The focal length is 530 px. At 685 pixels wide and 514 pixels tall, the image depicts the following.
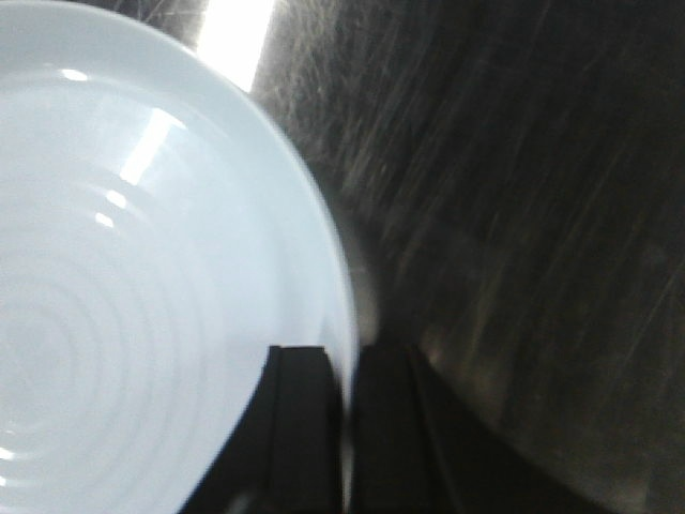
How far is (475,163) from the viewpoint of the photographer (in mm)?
159

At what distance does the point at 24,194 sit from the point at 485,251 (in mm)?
131

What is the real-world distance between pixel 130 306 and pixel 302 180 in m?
0.057

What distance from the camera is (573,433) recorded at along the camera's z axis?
0.490 ft

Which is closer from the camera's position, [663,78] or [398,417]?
[398,417]

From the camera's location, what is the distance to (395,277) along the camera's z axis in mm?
160

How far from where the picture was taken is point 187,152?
0.142 meters

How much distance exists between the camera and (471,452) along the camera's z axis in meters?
0.074

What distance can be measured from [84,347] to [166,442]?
1.32 inches

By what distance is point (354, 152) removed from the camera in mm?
163

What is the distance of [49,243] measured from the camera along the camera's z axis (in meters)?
0.144

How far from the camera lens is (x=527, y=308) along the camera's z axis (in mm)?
155

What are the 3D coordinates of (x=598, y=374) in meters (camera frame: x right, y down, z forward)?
(0.073, 0.038, 0.151)

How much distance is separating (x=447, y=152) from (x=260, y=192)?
0.059m

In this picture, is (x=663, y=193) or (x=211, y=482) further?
(x=663, y=193)

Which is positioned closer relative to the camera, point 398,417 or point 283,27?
point 398,417

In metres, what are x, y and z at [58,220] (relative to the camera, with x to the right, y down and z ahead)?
(-0.076, -0.005, 0.144)

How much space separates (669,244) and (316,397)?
0.120m

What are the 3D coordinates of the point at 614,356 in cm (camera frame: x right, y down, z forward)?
(7.7, 3.3, 15.2)

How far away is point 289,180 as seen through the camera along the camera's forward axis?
134 mm

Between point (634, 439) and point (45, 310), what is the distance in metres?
0.165
